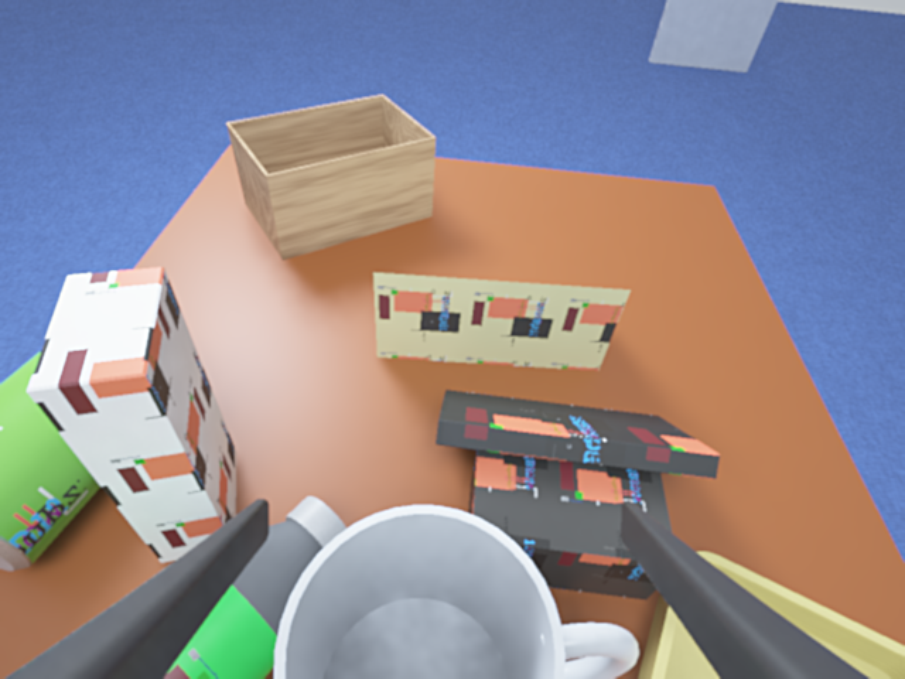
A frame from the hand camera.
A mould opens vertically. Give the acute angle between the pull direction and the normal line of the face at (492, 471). ~0 degrees.
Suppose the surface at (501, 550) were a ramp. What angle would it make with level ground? ~89 degrees.
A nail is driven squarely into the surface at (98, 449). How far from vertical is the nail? ~90 degrees.
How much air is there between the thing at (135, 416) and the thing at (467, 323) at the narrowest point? ~106 mm.
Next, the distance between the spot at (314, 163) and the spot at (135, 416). ~356 mm.
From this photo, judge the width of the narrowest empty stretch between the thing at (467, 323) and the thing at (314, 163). ~62 mm.
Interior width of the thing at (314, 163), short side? ~87 mm.
